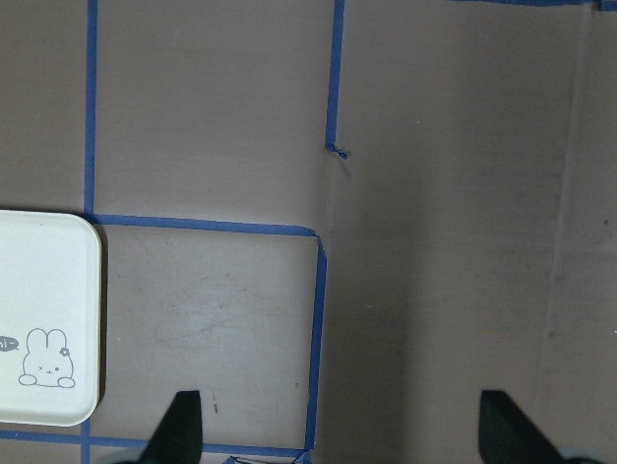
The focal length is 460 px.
Estimate depth: the surface at <363, 287>. (in mm) No need to be exact. Write numbers in words. four hundred seventy-four millimetres
Checking: how far is the surface at <536, 146> from my camera right now (mm)? No need to be exact. Write numbers in words. four hundred sixty-one millimetres
Depth estimate for the surface at <466, 204>, please. (in mm) No need to be exact. Write numbers in words. four hundred sixty-six millimetres
depth of the surface at <582, 198>
(in mm) No need to be exact. Write numbers in words. four hundred sixty-six millimetres
camera to the surface at <602, 90> distance pls
(in mm) No need to be exact. Write numbers in words. four hundred fifty-five millimetres
Estimate depth: the surface at <370, 92>. (in mm) No need to be exact. Write numbers in words. four hundred fifty-five millimetres
